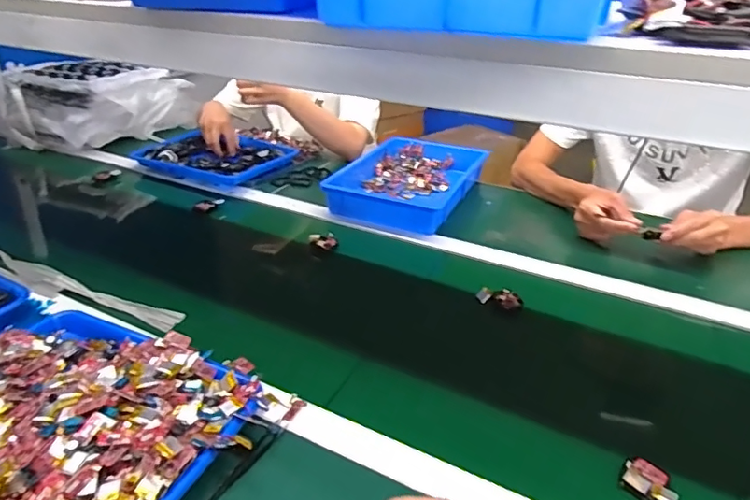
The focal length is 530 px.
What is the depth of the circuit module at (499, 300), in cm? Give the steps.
Edge pixels: (476, 293), (523, 306)
Physical span ~ 7.3 cm
Span in the image = sqrt((523 - 476)**2 + (306 - 293)**2) = 49 px
Distance from the camera = focal length * physical span / span in the image = 530 * 7.3 / 49 = 79.0 cm
